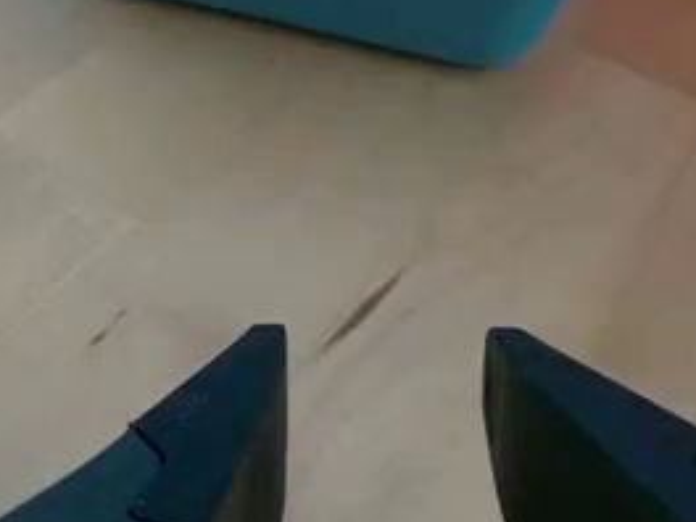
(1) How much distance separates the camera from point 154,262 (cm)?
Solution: 17.9 cm
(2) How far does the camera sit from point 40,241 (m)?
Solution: 0.176 m
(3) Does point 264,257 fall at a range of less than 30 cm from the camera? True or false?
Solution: true
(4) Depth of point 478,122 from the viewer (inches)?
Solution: 8.9 in
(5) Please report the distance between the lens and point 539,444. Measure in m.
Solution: 0.085 m
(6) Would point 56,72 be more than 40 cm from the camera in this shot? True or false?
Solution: false
